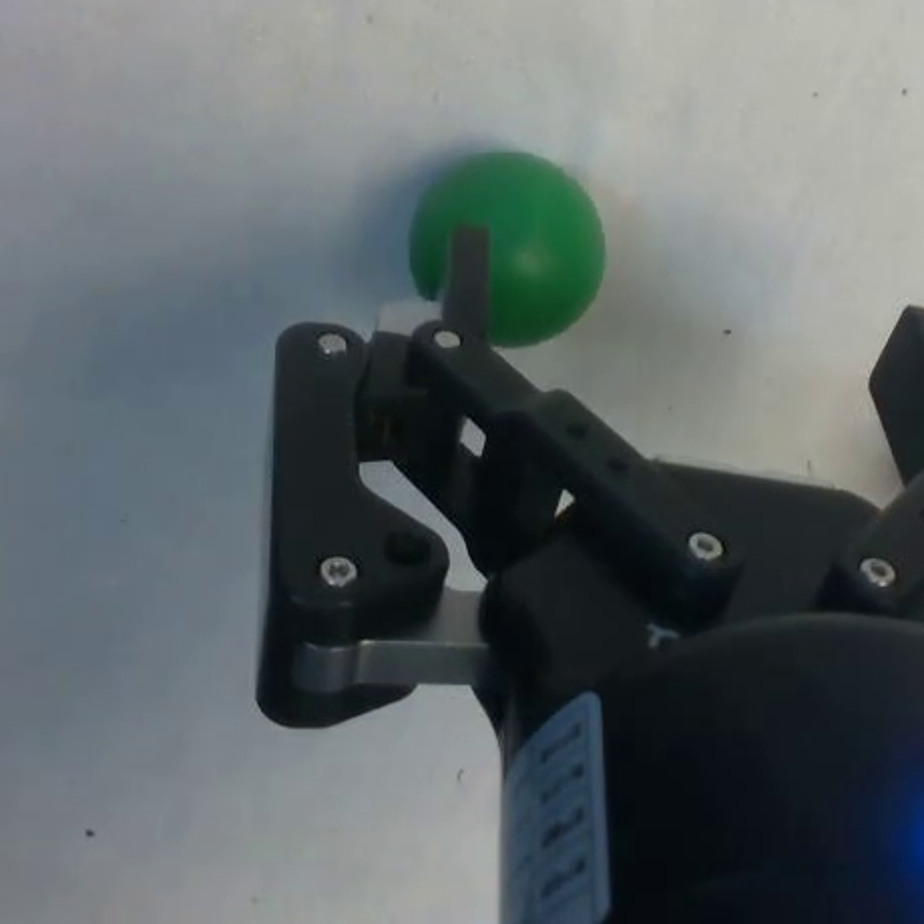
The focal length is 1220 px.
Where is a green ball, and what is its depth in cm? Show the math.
Location: (541, 219)
Edge pixels: (427, 191), (593, 297)
Size in the image = √((593 − 427)² + (297 − 191)²) = 197 px
True size ≈ 4.4 cm
Depth = focal length × true size / size in the image = 1220 × 4.4 / 197 = 27.2 cm
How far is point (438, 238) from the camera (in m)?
0.27
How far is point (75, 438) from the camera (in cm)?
33.8
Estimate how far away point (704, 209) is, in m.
0.30
